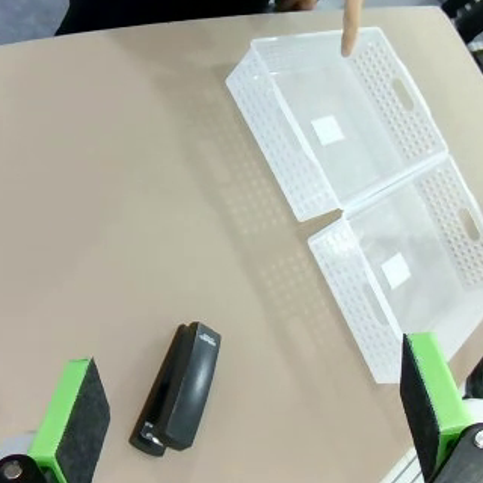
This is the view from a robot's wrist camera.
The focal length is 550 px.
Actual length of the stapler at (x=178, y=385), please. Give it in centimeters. 12.1
